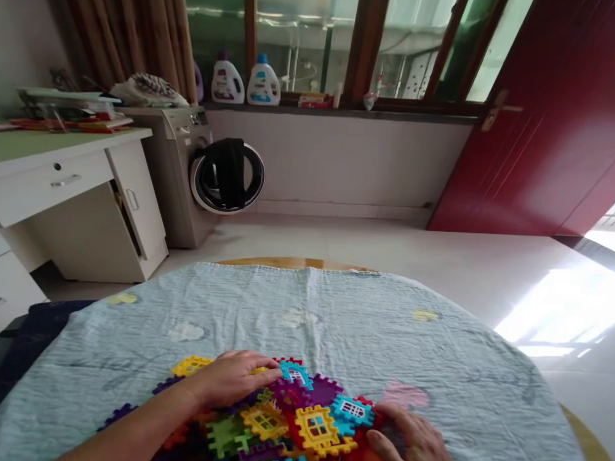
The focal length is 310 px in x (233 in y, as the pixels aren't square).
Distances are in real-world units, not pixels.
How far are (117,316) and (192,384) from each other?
32.0 centimetres

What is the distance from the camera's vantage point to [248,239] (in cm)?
200.4

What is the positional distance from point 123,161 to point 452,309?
3.895ft

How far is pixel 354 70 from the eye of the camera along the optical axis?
2.044m

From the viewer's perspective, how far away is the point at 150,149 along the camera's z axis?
137.6 cm

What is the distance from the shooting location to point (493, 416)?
1.305ft

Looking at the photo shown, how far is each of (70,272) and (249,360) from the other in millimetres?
1367

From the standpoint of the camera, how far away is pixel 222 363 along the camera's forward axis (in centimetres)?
34.5

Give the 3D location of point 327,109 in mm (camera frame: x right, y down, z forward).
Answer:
(115, -955, 2130)

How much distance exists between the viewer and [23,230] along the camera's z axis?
1178mm

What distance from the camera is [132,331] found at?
489 mm

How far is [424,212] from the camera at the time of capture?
8.344 ft

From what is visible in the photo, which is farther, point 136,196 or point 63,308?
point 136,196

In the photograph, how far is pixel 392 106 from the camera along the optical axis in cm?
216.4

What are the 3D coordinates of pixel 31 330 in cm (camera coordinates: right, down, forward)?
(-48.4, 23.0, 48.7)

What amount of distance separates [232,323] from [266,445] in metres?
0.281

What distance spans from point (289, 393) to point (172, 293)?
14.89 inches

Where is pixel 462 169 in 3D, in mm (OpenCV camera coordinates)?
(956, -473, 2103)

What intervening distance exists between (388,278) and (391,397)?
392 mm
